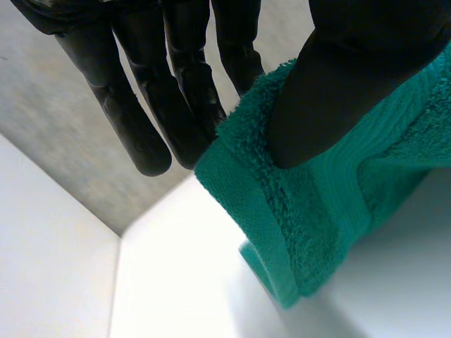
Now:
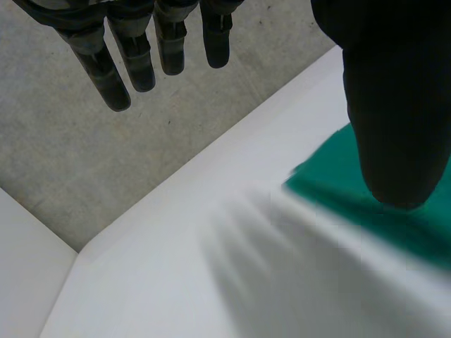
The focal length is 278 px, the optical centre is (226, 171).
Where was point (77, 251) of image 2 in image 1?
[119, 236]
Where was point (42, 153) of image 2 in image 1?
[89, 153]
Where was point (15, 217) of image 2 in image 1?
[72, 207]
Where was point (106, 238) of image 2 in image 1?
[147, 223]
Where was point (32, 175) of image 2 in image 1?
[81, 172]
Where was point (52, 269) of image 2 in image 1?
[107, 249]
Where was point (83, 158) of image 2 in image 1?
[123, 156]
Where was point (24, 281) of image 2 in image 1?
[92, 258]
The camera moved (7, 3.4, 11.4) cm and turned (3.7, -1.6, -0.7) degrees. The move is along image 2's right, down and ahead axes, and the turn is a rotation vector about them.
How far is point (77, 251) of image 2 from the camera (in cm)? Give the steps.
Same point in image 1: (119, 236)
Lens distortion: small
Corrected for the turn = (119, 236) rotated by (-3.7, 1.6, 0.7) degrees = (125, 253)
Parallax in x = 125 - 77 = 48 px
Pixels from centre = 125 - 226 = -101 px
Depth = (focal length * move right - pixels from centre * move ahead) / parallax = (278 * 7 - (-101) * 11.4) / 48 = (1946 - (-1151.4)) / 48 = 3097.4 / 48 = 64.5 cm
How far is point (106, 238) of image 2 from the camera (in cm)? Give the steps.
Same point in image 1: (147, 223)
Lens distortion: small
Corrected for the turn = (147, 223) rotated by (-3.7, 1.6, 0.7) degrees = (154, 240)
Parallax in x = 154 - 106 = 48 px
Pixels from centre = 154 - 226 = -72 px
Depth = (focal length * move right - pixels from centre * move ahead) / parallax = (278 * 7 - (-72) * 11.4) / 48 = (1946 - (-820.8)) / 48 = 2766.8 / 48 = 57.6 cm
